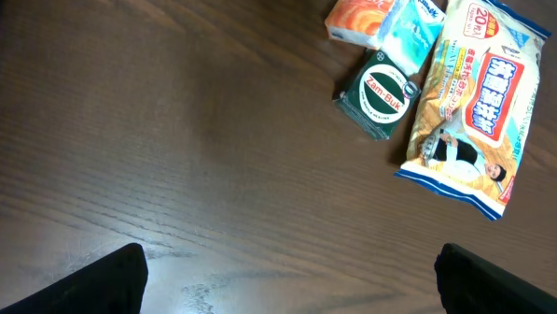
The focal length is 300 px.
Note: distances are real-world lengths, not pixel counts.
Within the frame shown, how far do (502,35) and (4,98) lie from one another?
1.468ft

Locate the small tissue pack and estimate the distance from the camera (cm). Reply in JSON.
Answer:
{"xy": [361, 12], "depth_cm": 25.7}

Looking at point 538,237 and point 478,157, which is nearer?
point 478,157

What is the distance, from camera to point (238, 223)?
0.907 ft

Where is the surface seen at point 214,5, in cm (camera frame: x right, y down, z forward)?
(-5.7, -13.5, 26.8)

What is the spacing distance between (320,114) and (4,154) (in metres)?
0.258

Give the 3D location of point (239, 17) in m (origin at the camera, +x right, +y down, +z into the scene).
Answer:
(-0.035, -0.127, 0.274)

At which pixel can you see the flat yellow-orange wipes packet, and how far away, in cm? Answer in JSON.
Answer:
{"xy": [478, 89], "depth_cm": 29.4}

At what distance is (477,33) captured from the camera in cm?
29.6

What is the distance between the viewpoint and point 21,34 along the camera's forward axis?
235mm

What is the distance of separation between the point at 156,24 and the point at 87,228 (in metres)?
0.177

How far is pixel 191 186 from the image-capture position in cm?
26.6

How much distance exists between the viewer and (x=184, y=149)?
26.4 cm

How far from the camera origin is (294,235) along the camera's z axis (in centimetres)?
28.9

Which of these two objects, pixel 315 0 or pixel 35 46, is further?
pixel 315 0

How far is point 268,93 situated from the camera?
28.1cm

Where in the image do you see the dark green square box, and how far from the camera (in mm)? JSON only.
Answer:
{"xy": [380, 96], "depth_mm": 282}

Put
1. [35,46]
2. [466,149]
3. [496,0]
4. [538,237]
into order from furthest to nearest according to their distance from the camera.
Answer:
[538,237] > [496,0] > [466,149] > [35,46]

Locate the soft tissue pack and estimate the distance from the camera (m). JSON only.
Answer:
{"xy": [410, 27], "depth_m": 0.281}

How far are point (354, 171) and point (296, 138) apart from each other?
0.226 feet

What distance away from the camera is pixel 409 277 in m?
0.322
